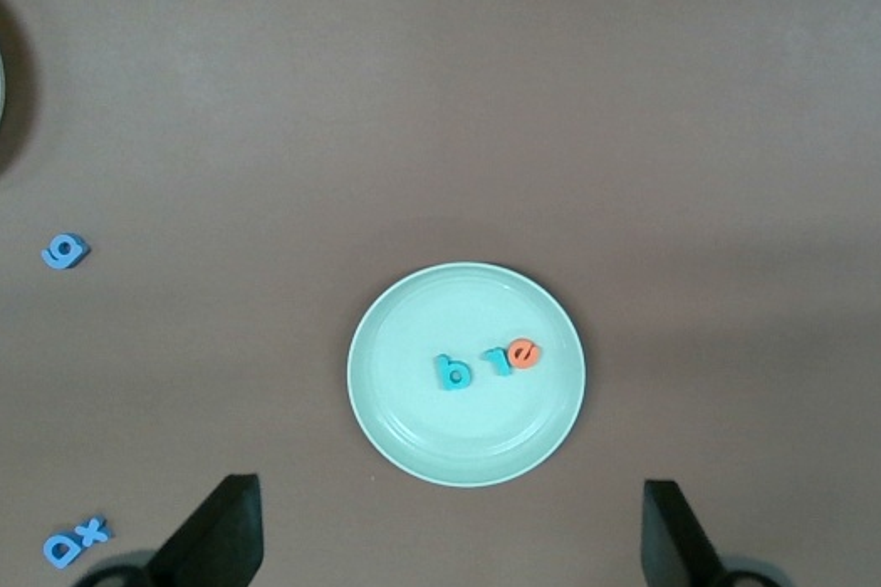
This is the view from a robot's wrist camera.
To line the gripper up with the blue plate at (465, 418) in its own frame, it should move 16 mm left and 128 mm down.
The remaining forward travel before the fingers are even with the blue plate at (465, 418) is 394 mm.
